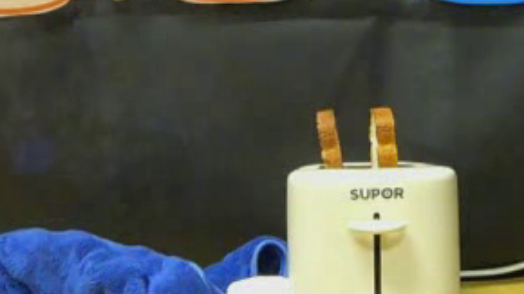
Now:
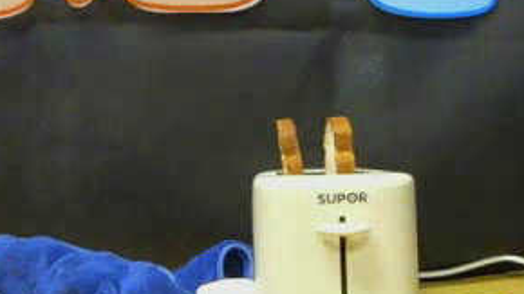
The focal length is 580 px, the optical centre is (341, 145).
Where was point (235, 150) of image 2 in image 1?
[284, 143]
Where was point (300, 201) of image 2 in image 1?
[334, 196]
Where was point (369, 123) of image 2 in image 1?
[417, 114]
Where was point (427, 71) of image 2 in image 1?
[480, 60]
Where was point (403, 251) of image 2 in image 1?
[443, 249]
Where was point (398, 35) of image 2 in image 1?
[449, 22]
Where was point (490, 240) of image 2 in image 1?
out of view
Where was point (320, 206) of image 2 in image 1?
[354, 202]
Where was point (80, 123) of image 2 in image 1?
[122, 116]
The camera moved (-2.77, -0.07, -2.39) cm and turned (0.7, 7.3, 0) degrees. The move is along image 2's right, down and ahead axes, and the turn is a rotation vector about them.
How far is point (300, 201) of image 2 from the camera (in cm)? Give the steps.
Match in image 1: (334, 196)
Lens distortion: too large to triangulate
Depth by eye ≈ 43.7 cm
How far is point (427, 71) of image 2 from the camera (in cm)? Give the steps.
Match in image 1: (480, 60)
Lens distortion: too large to triangulate
Depth by eye ≈ 68.8 cm
